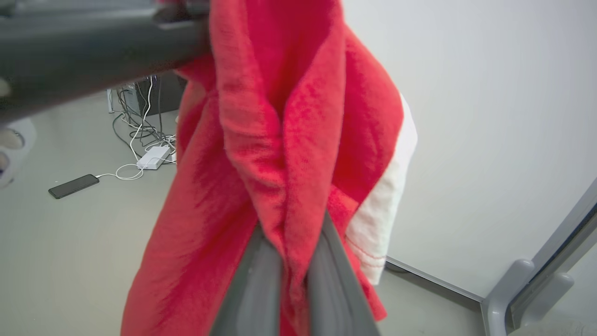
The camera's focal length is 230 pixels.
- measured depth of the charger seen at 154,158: 45.2 inches
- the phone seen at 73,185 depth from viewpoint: 36.6 inches
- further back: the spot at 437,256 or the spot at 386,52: the spot at 437,256
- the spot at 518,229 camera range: 19.4 inches
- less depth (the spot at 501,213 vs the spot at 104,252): the spot at 501,213
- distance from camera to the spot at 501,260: 21.0 inches
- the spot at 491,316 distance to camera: 21.8 inches
